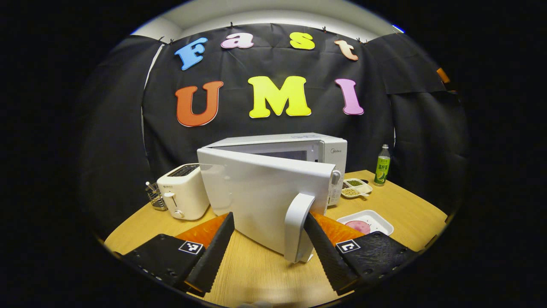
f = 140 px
1. Please identify which of pixel (213, 244) and pixel (318, 159) is nearest the camera.
Pixel (213, 244).
2. How far would I have to move to get from pixel (318, 159) to pixel (296, 131) in a straight line? (in inches) No need to be exact.
About 15 in.
3. Does pixel (296, 131) or pixel (214, 186) sit farther from the camera?
Pixel (296, 131).
4. Estimate the distance from the camera to pixel (364, 103). (in inches) No need to be exact.
About 27 in.
5. Find the distance between pixel (227, 63) and the camera. (in inches) No need to be exact.
About 23 in.
6. In this picture, how far from the camera is pixel (307, 131)? (in inches) No need to be exact.
About 28 in.
